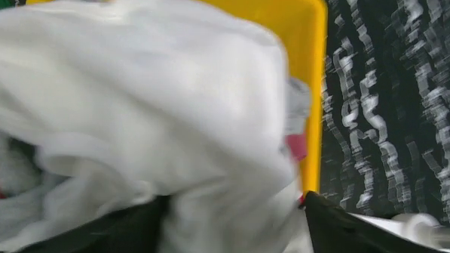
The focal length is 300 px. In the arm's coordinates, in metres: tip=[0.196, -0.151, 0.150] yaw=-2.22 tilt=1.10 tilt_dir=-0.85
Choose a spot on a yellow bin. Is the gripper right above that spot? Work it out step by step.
Yellow bin: pixel (270, 1)
Where the gripper would land: (233, 197)
Offset right in the picture ≈ 0.074 m
Offset up in the picture ≈ 0.209 m
Picture right, in the arm's axes = (cos(yaw), sin(yaw)) = (cos(-2.22), sin(-2.22)) = (-0.605, -0.797)
Picture up, in the arm's axes = (-sin(yaw), cos(yaw)) = (0.797, -0.605)
Move = offset right × picture right + offset up × picture up = 0.074 × (-0.605, -0.797) + 0.209 × (0.797, -0.605) = (0.122, -0.185) m
New position = tip + move = (0.196, -0.151) + (0.122, -0.185) = (0.318, -0.336) m
Distance to move = √(0.122² + (-0.185)²) = 0.222 m
Lined up (within 0.02 m)? 0.222 ≥ 0.02, so no
